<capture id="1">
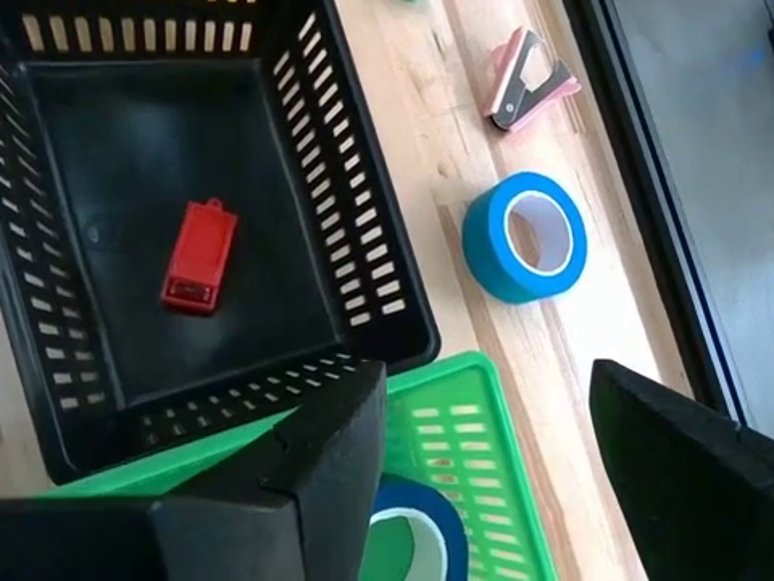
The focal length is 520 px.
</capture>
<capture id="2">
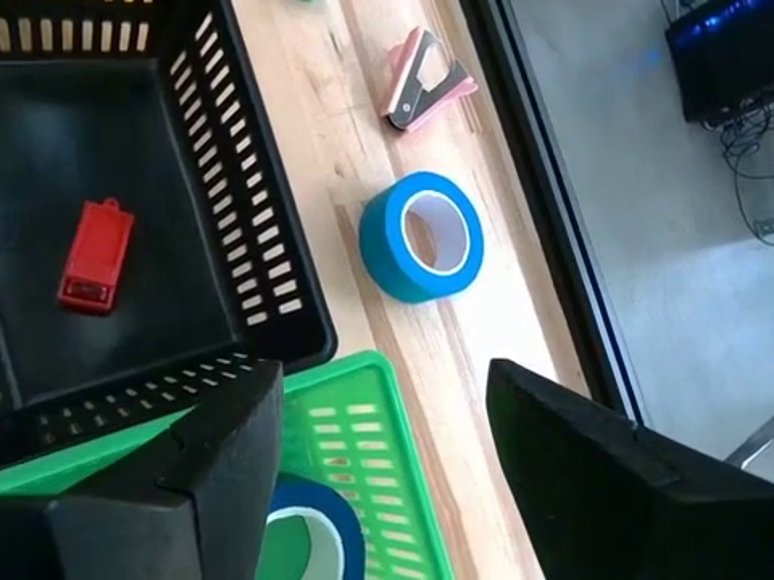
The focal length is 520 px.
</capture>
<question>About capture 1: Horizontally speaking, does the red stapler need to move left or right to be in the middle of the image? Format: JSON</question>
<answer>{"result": "right"}</answer>
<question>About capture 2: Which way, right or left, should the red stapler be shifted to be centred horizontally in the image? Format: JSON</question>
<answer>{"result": "right"}</answer>
